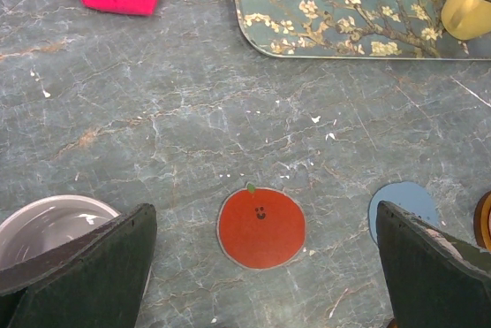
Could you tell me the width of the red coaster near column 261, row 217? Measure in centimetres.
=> 8.6 centimetres
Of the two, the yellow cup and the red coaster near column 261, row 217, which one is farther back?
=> the yellow cup
